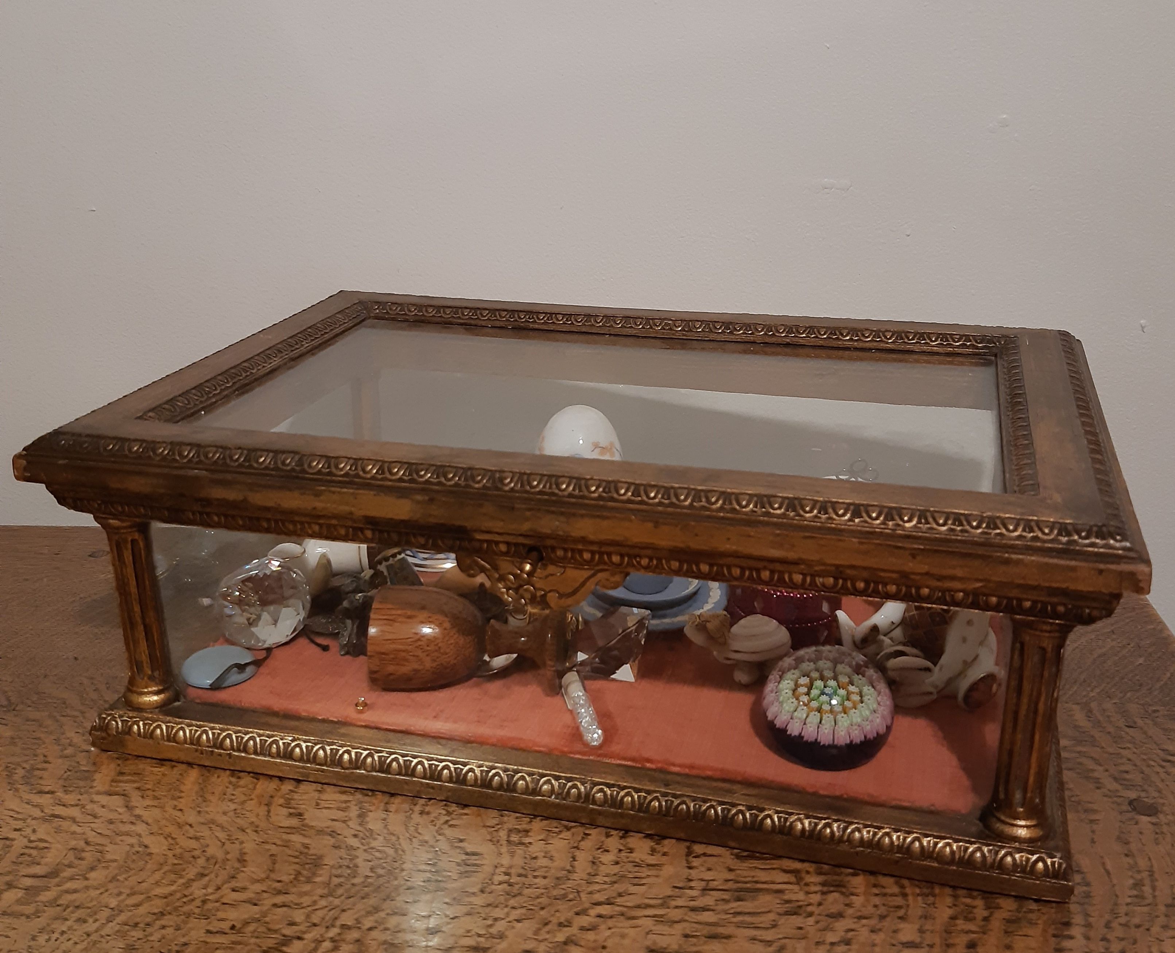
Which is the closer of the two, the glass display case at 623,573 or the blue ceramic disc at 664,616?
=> The glass display case.
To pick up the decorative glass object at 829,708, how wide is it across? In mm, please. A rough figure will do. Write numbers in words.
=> Sixty millimetres.
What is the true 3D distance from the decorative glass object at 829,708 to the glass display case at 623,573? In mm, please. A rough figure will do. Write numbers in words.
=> One hundred thirteen millimetres.
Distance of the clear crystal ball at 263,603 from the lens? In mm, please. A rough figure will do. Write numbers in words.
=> Nine hundred nine millimetres.
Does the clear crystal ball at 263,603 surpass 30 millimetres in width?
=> Yep.
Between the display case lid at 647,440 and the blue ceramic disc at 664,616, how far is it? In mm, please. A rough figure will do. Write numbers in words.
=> Ninety-eight millimetres.
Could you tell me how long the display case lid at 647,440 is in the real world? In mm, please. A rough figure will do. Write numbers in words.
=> Four hundred ninety millimetres.
